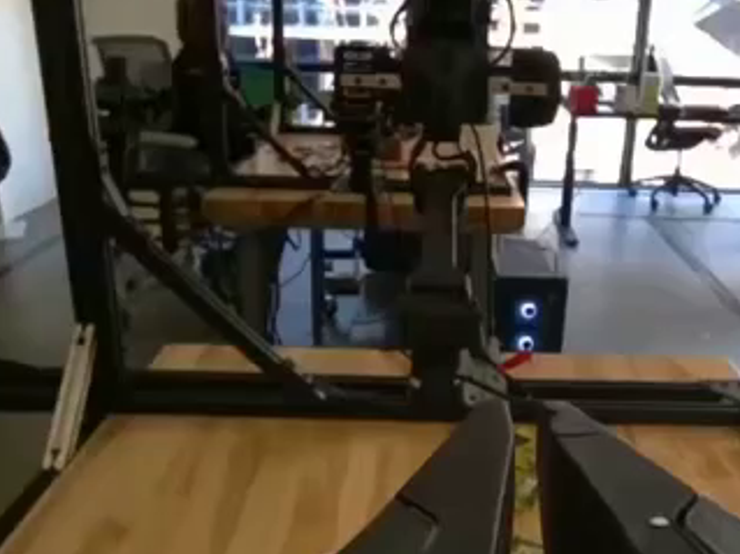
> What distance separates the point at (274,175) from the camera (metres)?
Around 1.977 m.
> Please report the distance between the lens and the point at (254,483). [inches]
Around 28.6 in.
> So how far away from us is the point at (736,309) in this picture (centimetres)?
Around 329.1 cm.
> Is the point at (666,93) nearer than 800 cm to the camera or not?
Yes.
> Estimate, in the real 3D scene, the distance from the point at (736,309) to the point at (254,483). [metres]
Around 3.129 m.
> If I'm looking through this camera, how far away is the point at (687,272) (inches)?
Around 148.6 in.
